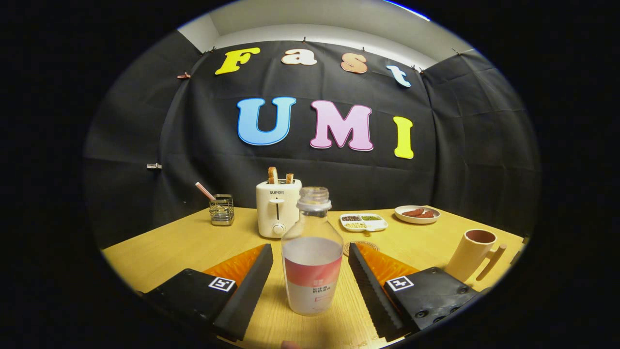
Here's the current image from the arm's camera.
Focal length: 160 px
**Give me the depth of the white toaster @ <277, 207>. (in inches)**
That's 14.5 inches.

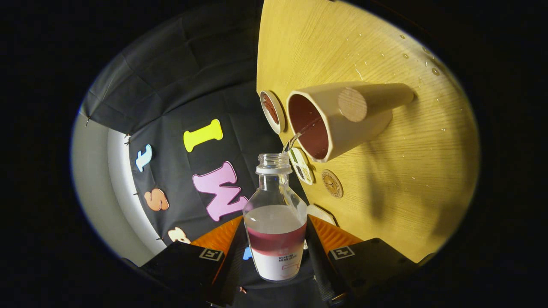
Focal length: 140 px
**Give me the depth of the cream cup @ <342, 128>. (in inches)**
That's 4.1 inches.

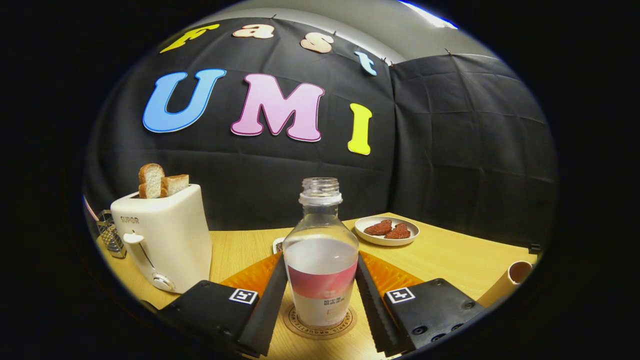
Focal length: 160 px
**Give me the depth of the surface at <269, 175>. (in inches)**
That's 20.5 inches.

